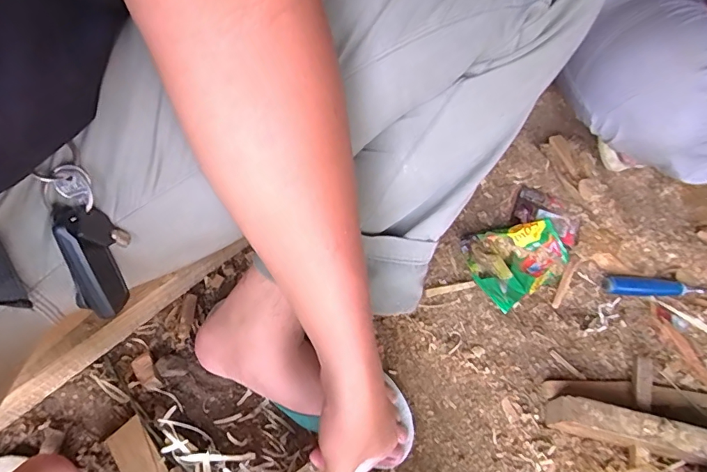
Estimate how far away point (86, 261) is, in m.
0.281
